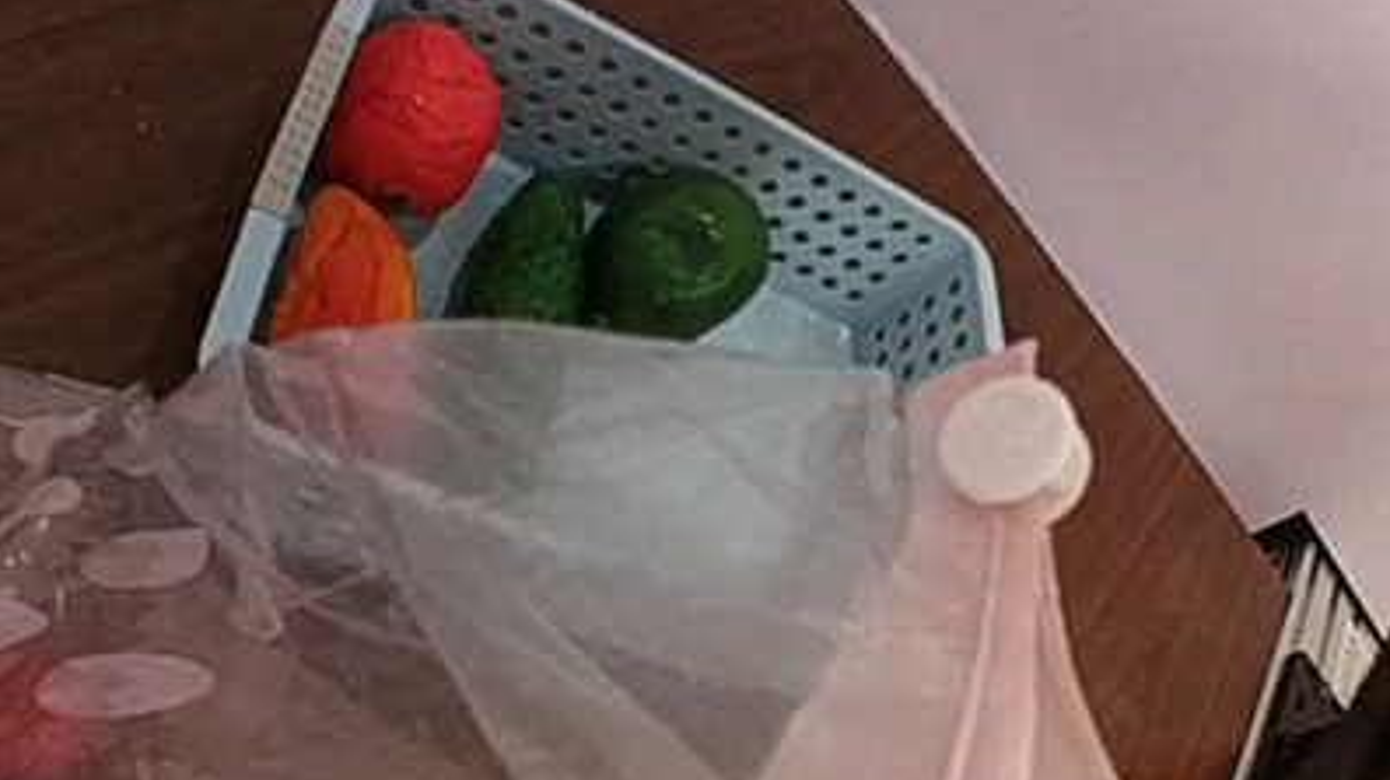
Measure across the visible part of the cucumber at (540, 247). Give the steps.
Actual size ≈ 3.8 cm
Opposite edges: (479, 243), (584, 251)
Apparent size = √((584 − 479)² + (251 − 243)²) = 105 px
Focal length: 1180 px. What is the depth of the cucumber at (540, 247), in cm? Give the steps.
Distance from the camera = focal length × actual size / apparent size = 1180 × 3.8 / 105 = 42.7 cm
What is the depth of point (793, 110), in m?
0.635
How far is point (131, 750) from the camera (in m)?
0.140
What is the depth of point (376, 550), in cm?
16.8
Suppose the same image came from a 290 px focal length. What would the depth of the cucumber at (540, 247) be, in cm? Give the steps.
Distance from the camera = focal length × actual size / apparent size = 290 × 3.8 / 105 = 10.5 cm
